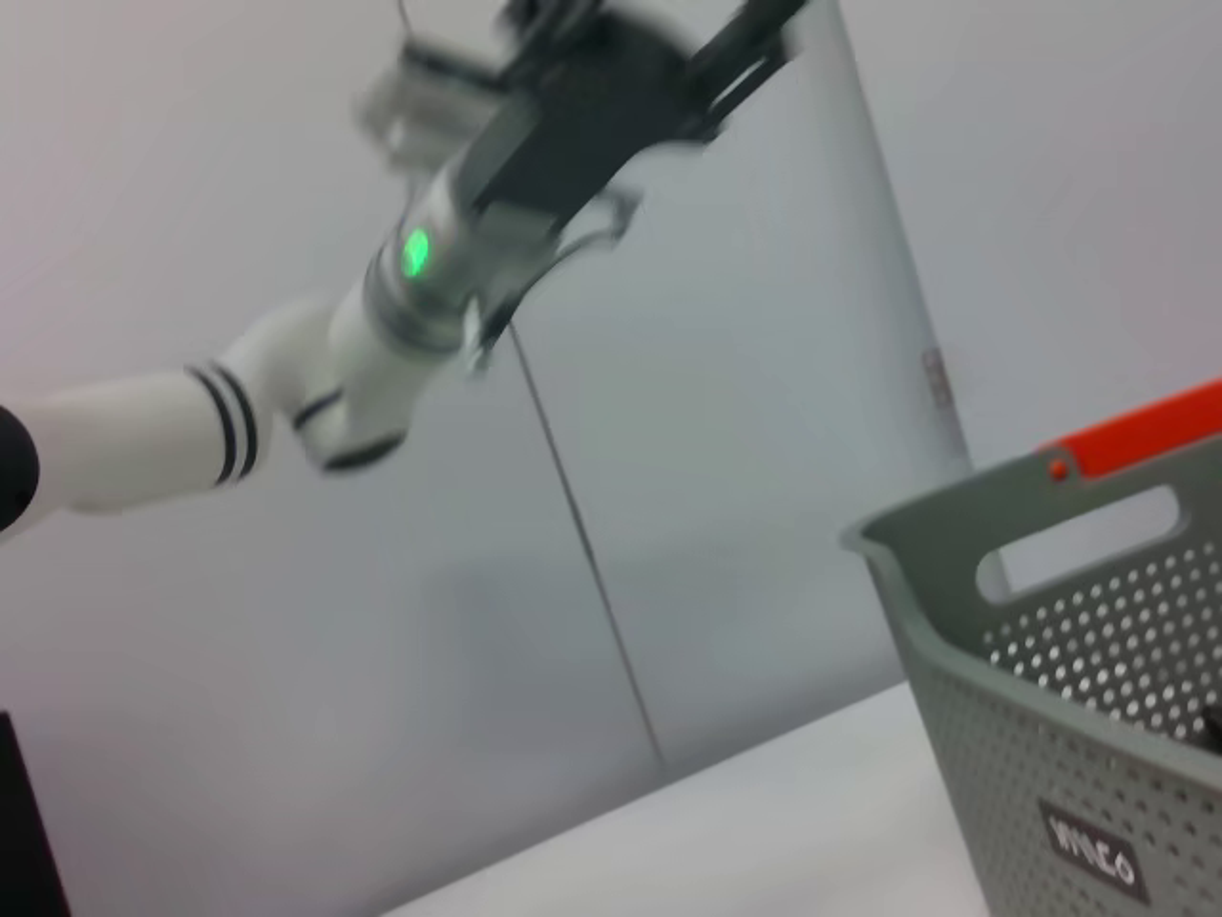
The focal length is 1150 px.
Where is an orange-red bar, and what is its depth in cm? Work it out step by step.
Position in the image: (1146, 432)
Opposite edges: (1137, 410), (1155, 456)
Apparent span = sqrt((1155 - 1137)^2 + (456 - 410)^2) = 49 px
Physical span: about 2.5 cm
Depth = focal length * physical span / apparent span = 1150 * 2.5 / 49 = 58.7 cm
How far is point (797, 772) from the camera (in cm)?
76.6
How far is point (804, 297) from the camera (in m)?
0.855
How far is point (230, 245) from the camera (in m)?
0.769
